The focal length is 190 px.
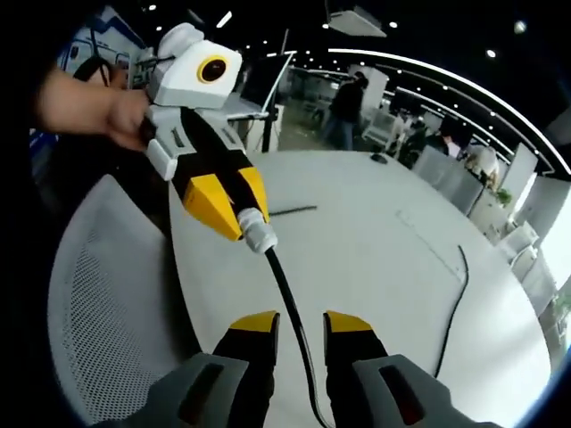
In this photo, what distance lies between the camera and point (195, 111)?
0.128 metres

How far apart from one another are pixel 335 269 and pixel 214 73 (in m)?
0.337

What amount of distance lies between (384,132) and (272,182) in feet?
9.056

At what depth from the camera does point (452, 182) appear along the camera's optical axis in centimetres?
78.8

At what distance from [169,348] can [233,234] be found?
21.5 centimetres

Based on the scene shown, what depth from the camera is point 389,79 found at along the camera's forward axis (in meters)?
3.824

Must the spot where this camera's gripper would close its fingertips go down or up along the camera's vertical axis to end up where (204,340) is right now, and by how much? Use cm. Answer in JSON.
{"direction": "down", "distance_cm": 9.6}

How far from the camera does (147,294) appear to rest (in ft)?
0.656

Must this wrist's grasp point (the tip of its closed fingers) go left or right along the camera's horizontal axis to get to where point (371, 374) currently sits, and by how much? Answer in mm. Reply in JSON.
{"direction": "right", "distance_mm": 22}

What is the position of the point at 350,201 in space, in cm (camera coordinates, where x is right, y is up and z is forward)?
(15.9, 5.5, 51.7)

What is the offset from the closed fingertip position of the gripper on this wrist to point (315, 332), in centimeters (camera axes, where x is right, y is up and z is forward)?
(2.7, -9.7, 11.1)

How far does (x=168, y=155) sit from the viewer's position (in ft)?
0.313

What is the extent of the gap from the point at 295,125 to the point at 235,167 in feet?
14.327

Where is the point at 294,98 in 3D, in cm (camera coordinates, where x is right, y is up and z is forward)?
(2.4, 337.9, 440.5)

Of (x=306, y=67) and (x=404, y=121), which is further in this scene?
(x=306, y=67)

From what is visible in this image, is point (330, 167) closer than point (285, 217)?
No

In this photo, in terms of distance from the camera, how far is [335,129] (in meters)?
3.053

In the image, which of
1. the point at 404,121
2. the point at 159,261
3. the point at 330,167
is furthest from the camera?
the point at 404,121

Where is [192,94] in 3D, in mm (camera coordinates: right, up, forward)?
(-83, 103, 111)

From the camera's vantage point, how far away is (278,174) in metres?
0.555

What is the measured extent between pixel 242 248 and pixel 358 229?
26.9cm

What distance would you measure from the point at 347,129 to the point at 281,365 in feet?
11.002

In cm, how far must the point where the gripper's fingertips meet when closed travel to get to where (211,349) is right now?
16.4

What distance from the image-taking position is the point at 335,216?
1.489 ft

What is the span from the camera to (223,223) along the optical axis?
10.6 centimetres

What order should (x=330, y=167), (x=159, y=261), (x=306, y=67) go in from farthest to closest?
(x=306, y=67) → (x=330, y=167) → (x=159, y=261)
